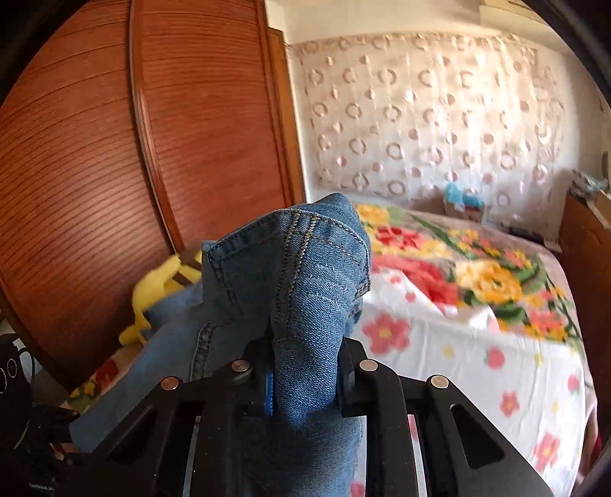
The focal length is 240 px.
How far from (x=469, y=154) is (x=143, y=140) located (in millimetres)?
1829

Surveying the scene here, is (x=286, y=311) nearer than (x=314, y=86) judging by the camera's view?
Yes

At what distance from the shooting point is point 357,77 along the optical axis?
1.318 m

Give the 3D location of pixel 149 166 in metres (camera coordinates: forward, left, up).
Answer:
(0.585, 0.482, 0.303)

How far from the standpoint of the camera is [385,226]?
3.748 ft

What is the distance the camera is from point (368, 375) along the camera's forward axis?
0.236 feet

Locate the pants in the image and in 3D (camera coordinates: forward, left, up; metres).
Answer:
[306, 260], at (0.092, -0.001, 0.001)

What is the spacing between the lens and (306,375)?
0.247 feet

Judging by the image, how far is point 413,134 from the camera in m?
1.387

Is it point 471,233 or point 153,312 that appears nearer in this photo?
point 153,312

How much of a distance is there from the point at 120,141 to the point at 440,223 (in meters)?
1.434

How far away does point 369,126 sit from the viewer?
1.519 metres

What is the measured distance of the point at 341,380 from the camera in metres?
0.075

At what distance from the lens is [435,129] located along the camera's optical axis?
1280mm

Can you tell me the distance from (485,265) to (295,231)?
1.063 metres

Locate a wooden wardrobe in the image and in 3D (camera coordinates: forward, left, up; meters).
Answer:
[115,153], at (0.490, 0.566, 0.329)

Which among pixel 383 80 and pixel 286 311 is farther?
pixel 383 80

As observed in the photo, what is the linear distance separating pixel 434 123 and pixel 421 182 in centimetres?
47.5

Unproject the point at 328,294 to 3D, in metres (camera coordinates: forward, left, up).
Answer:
(0.089, -0.009, -0.012)
